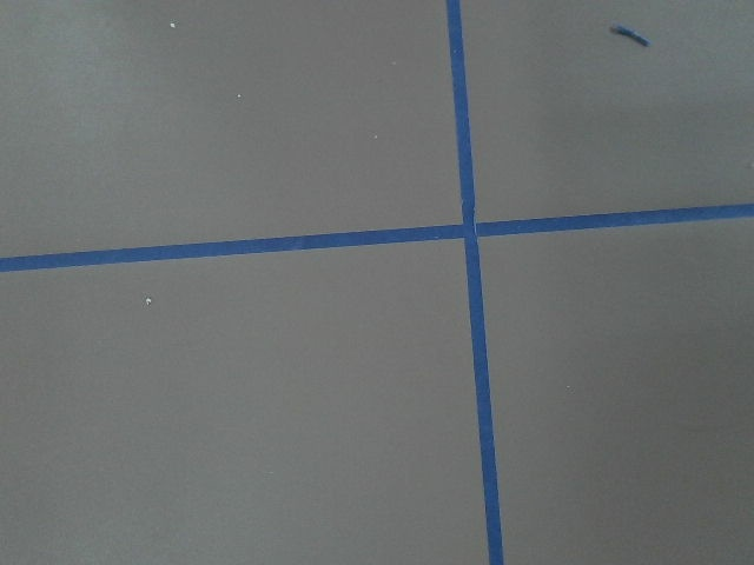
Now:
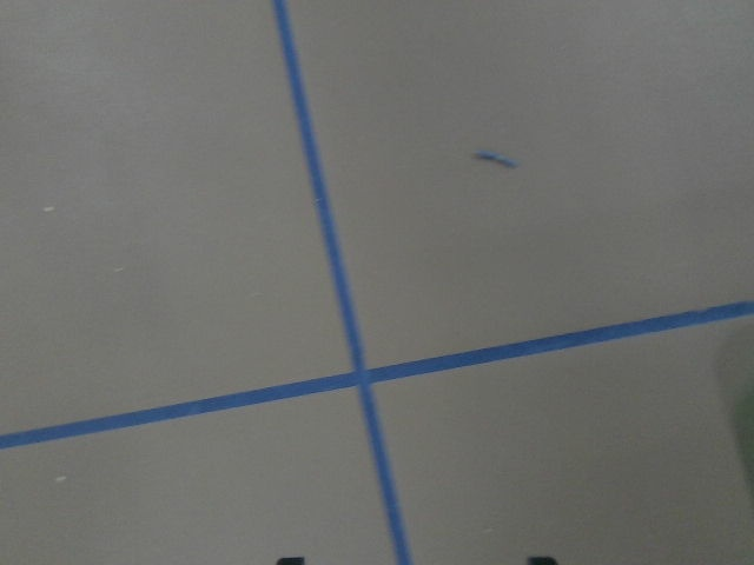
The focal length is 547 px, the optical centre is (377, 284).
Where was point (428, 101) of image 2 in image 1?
out of view
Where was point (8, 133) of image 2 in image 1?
out of view
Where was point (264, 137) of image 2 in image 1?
out of view
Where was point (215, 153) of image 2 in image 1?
out of view
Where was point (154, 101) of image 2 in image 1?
out of view
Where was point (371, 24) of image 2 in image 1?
out of view
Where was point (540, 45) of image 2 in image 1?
out of view
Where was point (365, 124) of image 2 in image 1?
out of view
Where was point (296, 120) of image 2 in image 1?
out of view
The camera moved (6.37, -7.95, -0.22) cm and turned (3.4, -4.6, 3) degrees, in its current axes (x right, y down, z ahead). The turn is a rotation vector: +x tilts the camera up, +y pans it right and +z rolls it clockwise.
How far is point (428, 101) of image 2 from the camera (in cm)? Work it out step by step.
Match in image 1: out of view, so can't triangulate
Depth ≈ 39.9 cm
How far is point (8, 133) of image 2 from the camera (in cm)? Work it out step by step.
Match in image 1: out of view, so can't triangulate
Depth ≈ 42.9 cm
